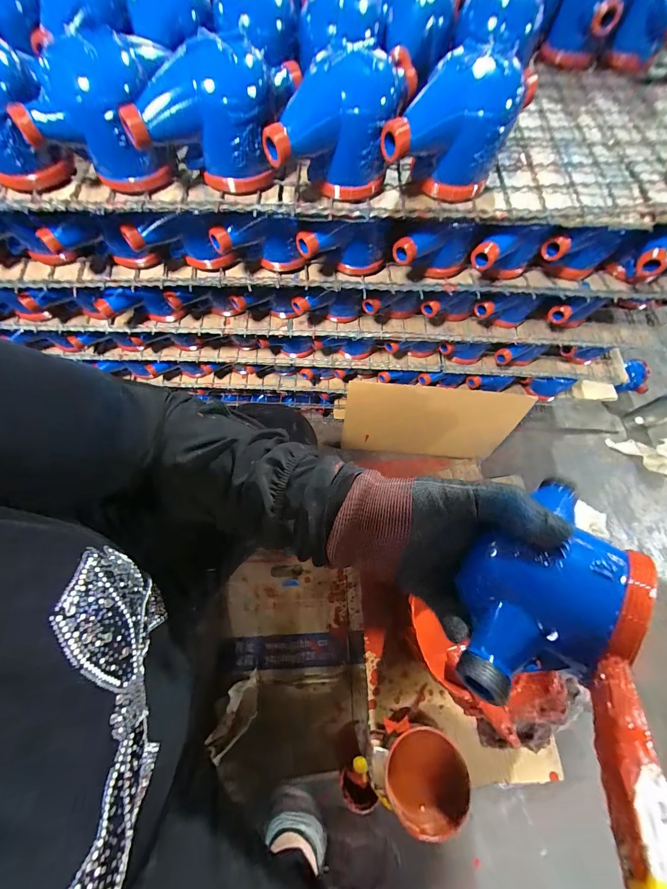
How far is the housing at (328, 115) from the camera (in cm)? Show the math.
Edge pixels: (370, 48), (324, 196)
Real span: about 13.9 cm
Apparent span = sqrt((370 - 324)^2 + (196 - 48)^2) = 155 px
Focal length: about 310 px
Distance from the camera = focal length * real span / apparent span = 310 * 13.9 / 155 = 27.8 cm
